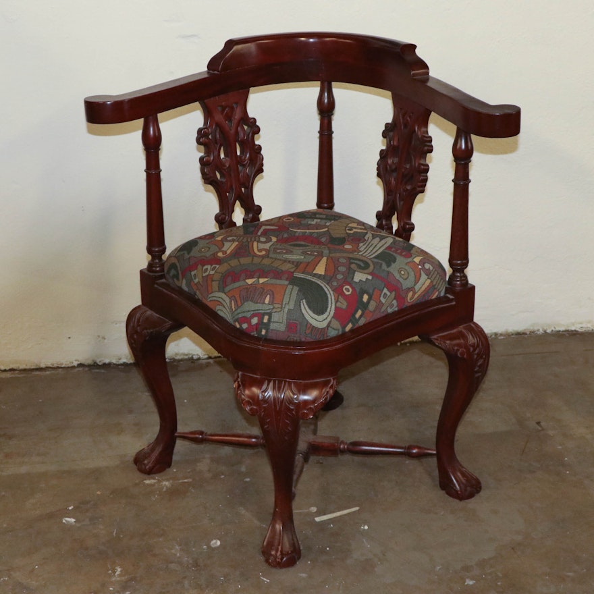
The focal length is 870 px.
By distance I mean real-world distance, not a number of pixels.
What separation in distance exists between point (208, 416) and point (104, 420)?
0.28 meters

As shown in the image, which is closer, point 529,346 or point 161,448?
point 161,448

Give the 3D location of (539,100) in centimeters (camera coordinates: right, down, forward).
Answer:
(72, -58, 257)

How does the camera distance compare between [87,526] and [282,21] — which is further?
[282,21]

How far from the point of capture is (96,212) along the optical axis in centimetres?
248

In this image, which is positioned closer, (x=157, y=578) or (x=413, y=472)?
(x=157, y=578)

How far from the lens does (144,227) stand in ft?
8.29

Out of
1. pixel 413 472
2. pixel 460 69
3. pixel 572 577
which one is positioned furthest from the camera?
pixel 460 69

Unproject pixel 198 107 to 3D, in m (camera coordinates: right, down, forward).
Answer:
(-0.28, -0.53, 2.44)

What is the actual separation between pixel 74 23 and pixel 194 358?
3.37 ft

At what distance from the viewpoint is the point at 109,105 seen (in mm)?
1705

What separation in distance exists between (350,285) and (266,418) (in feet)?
0.98

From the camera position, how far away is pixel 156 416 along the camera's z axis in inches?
92.2

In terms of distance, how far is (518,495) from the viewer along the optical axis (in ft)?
6.53

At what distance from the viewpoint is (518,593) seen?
1.68 m

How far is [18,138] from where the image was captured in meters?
2.38

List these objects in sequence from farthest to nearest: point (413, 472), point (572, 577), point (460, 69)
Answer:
1. point (460, 69)
2. point (413, 472)
3. point (572, 577)

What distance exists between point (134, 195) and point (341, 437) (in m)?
0.91

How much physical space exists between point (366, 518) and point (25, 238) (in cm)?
127

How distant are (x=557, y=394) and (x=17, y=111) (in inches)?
66.0

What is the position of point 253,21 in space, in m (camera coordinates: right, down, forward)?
(-0.12, -0.75, 2.35)

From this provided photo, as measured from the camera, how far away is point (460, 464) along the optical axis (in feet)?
6.56

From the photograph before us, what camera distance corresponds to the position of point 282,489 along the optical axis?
68.7 inches
